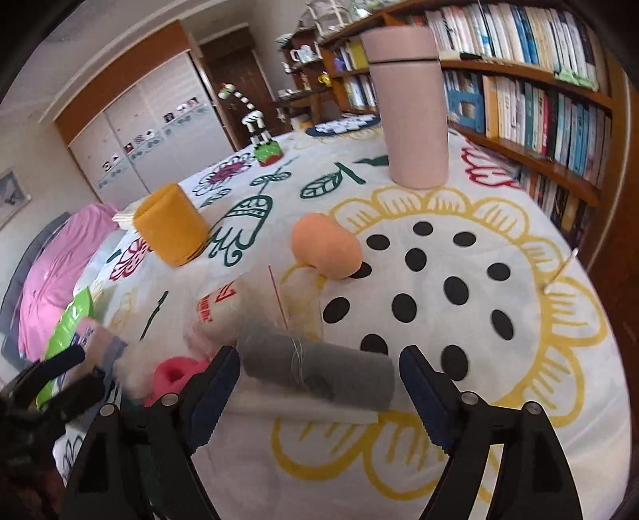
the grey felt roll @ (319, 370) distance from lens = 4.6 inches
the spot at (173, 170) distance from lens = 110.9 inches
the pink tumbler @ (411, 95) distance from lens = 5.7 inches
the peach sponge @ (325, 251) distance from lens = 6.3 inches
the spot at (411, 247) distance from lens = 6.8 inches
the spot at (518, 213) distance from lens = 6.3 inches
